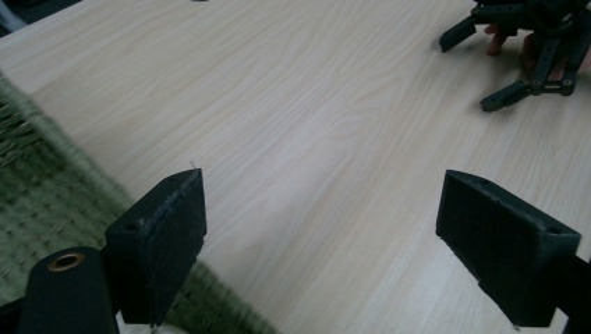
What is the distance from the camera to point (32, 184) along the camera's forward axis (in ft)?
0.80

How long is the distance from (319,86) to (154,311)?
0.946 ft

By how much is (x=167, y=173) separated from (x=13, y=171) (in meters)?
0.12

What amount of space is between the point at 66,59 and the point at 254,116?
21.2cm

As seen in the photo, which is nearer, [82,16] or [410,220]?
[410,220]

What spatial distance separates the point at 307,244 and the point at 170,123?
0.17 meters

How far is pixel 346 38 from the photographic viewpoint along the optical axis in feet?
1.21

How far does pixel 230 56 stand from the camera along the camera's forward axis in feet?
1.10

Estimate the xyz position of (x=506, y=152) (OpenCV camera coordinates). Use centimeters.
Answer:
(21.0, -1.5, 29.9)

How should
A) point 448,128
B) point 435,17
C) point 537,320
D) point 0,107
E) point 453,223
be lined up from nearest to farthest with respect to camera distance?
1. point 537,320
2. point 453,223
3. point 0,107
4. point 448,128
5. point 435,17

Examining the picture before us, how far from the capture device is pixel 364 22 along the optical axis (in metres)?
0.39

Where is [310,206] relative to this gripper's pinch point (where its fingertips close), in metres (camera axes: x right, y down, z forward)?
(0.003, 0.026, 0.142)

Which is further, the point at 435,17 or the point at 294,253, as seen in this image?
the point at 435,17

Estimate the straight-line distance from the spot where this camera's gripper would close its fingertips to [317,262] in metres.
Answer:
0.14

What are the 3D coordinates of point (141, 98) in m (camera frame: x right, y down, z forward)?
(-0.153, -0.068, 0.298)

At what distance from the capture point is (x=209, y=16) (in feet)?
1.21

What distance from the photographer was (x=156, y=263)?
0.07 m

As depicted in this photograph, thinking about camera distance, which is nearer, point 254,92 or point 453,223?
point 453,223

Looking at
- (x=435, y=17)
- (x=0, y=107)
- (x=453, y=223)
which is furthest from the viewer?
(x=435, y=17)

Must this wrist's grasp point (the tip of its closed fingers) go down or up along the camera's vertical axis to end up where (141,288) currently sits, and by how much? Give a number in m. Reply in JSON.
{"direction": "down", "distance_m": 0.019}

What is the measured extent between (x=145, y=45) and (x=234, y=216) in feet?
0.75

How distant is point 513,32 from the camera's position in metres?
0.34

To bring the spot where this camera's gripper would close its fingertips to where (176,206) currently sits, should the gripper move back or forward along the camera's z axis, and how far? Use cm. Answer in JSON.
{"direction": "back", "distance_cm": 3.6}

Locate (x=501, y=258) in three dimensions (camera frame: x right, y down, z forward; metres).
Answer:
(0.050, 0.022, 0.073)

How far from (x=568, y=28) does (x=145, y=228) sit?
38.2cm

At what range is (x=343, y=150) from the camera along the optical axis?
0.29m

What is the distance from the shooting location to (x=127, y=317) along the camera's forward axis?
0.07 metres
